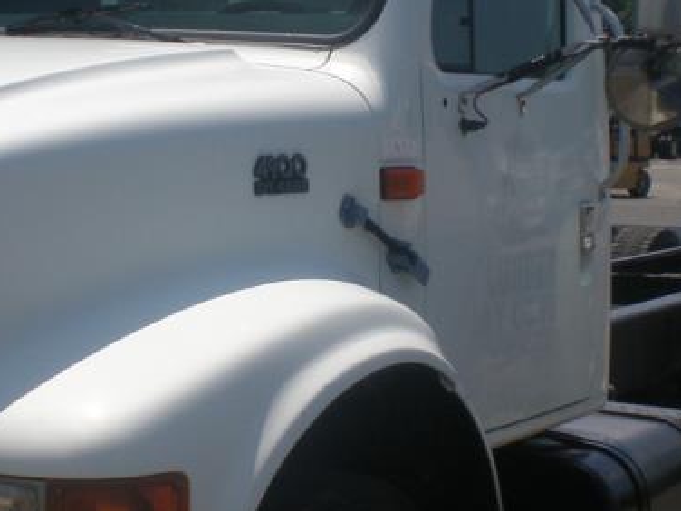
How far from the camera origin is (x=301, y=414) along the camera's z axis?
2979 mm

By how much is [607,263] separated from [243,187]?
1.83 meters

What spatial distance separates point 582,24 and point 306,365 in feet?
6.72

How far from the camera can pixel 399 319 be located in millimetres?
3472

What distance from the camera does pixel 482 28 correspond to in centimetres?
434

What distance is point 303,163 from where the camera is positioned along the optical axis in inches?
141

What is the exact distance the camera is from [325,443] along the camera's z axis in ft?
10.8

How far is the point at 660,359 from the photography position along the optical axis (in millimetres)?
7167

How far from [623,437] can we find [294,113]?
175 centimetres

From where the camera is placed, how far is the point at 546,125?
4575mm

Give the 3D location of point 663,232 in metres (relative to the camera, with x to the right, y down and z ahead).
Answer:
(1.80, -0.12, 10.11)

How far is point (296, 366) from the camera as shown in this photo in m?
3.05

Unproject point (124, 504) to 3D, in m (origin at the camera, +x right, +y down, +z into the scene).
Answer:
(-0.33, 0.38, 2.66)

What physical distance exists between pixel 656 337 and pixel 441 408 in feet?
11.9

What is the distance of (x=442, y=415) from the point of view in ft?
12.0

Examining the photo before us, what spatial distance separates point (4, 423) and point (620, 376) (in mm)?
4282

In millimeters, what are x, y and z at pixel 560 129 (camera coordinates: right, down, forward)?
(567, -325, 4657)

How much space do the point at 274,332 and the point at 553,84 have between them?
178 centimetres
